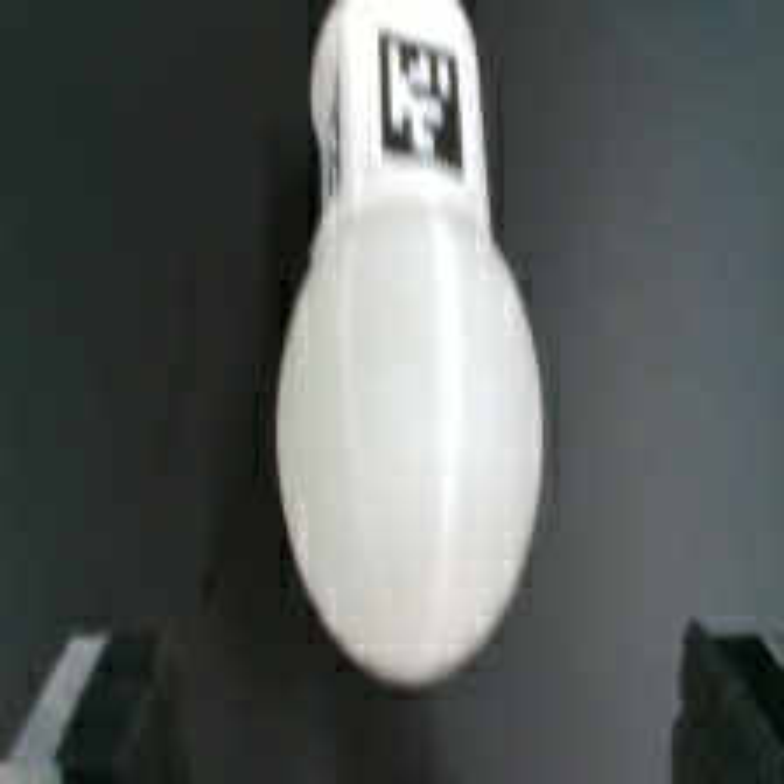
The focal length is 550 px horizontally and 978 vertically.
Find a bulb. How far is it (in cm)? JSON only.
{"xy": [411, 400], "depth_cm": 10.2}
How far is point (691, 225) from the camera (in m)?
0.175
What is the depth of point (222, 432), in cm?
15.5
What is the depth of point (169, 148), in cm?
17.0
